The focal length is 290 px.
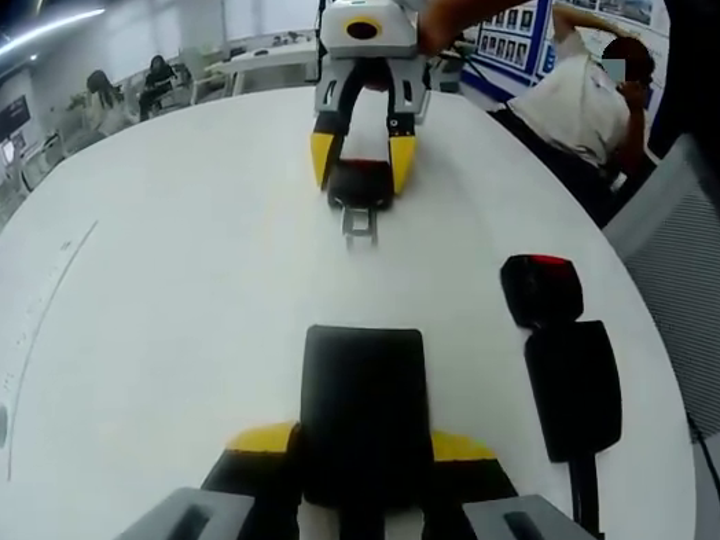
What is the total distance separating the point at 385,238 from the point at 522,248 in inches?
4.45

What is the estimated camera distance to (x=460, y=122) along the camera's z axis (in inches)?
15.94

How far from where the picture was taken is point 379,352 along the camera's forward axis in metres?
0.110

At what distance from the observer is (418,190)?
25.2cm

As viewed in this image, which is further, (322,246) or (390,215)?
(390,215)

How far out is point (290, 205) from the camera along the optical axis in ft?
0.758

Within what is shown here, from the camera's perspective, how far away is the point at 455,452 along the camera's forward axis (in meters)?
0.080

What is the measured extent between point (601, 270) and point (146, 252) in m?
0.398

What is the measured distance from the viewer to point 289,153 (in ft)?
0.979

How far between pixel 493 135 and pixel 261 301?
413 millimetres

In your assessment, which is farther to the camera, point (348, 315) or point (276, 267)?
point (276, 267)

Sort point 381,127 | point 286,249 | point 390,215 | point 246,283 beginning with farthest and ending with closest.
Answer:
point 381,127, point 390,215, point 286,249, point 246,283

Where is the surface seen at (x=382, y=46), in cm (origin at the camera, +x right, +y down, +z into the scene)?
(1.9, -19.0, 19.2)

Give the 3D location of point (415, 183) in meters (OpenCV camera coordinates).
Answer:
(0.052, -0.081, 0.260)

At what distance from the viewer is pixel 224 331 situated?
0.495 feet

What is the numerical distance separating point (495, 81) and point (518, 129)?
1852mm

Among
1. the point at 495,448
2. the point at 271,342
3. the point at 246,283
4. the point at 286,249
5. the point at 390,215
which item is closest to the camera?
the point at 495,448

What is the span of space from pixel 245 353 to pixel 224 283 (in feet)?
0.179

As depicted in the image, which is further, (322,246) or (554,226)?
(554,226)

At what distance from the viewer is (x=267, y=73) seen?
1932 mm

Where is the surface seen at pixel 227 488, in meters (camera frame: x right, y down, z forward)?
(-0.037, 0.060, 0.058)

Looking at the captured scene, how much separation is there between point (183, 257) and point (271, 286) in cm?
8.2

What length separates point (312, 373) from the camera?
106 millimetres
